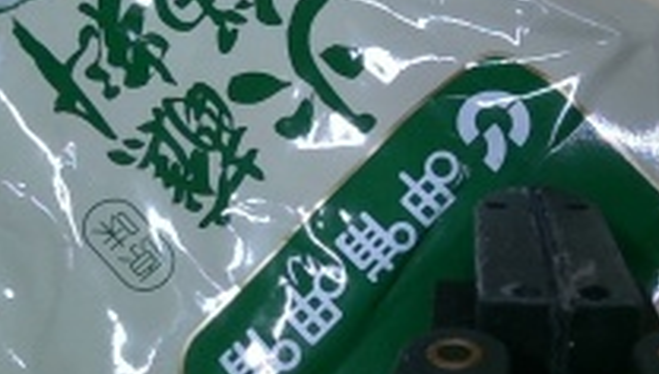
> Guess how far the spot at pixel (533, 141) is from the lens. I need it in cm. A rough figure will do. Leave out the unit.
9
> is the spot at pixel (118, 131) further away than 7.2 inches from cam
No.
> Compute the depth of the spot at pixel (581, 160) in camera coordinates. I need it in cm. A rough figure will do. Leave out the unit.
9
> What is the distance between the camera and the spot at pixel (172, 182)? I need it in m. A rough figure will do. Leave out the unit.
0.11
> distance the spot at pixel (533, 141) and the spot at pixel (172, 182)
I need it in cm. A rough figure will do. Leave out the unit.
5
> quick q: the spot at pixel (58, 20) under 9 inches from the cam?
Yes.
